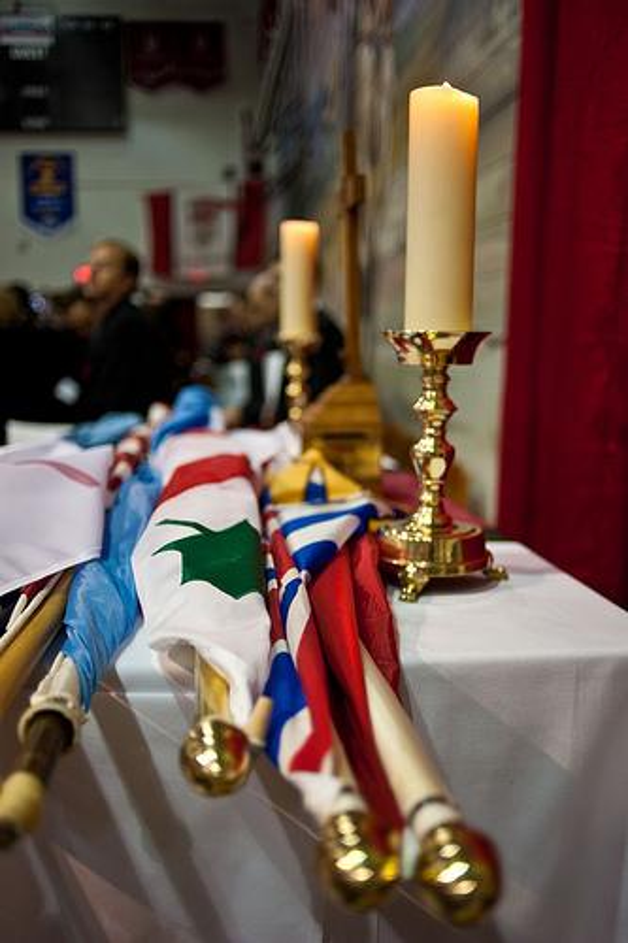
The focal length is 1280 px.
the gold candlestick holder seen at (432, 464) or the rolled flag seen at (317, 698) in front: rolled flag
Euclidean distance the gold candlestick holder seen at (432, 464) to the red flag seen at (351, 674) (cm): 30.5
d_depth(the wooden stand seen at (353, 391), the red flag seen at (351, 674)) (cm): 71.6
